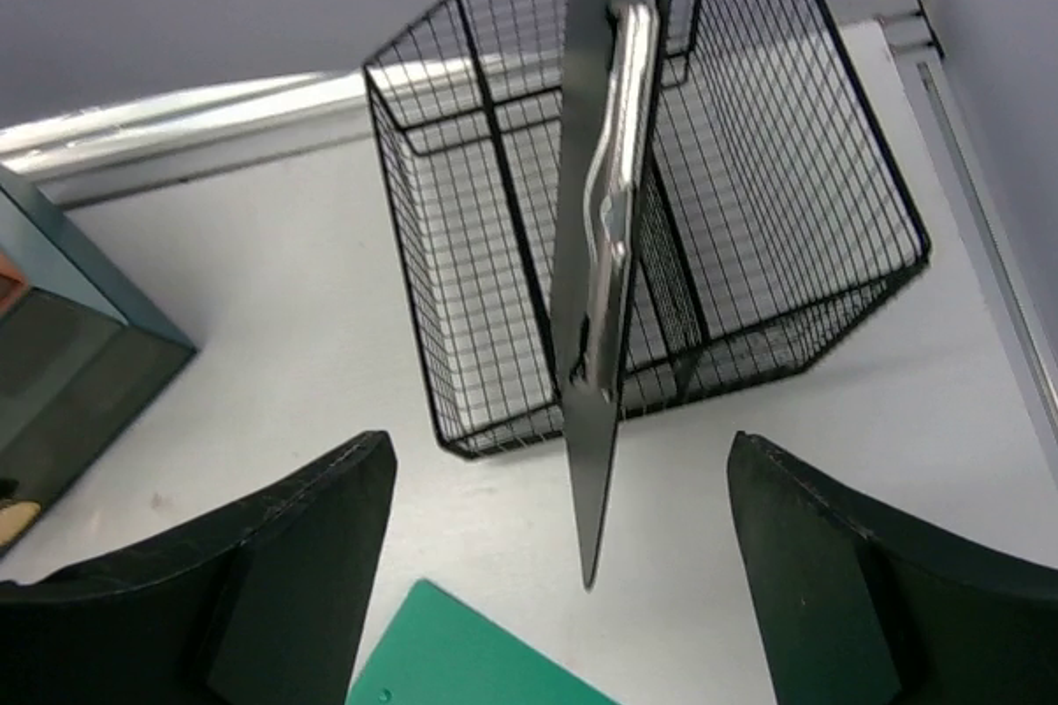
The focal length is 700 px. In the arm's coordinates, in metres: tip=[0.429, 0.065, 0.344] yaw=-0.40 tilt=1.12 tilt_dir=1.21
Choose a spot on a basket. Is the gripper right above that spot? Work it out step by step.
Basket: pixel (774, 143)
Where the gripper would land: (610, 509)
Gap right in the image ≈ 0.131 m
Gap up in the image ≈ 0.270 m
Image right, in the arm's axes = (cos(yaw), sin(yaw)) = (cos(-0.40), sin(-0.40)) = (0.921, -0.389)
Image up, in the arm's axes = (-sin(yaw), cos(yaw)) = (0.389, 0.921)
Move = gap right × image right + gap up × image up = 0.131 × (0.921, -0.389) + 0.270 × (0.389, 0.921) = (0.226, 0.198) m
New position = tip + move = (0.429, 0.065) + (0.226, 0.198) = (0.655, 0.263) m
Distance to move = √(0.226² + 0.198²) = 0.300 m
Lined up (within 0.02 m)? 0.300 ≥ 0.02, so no
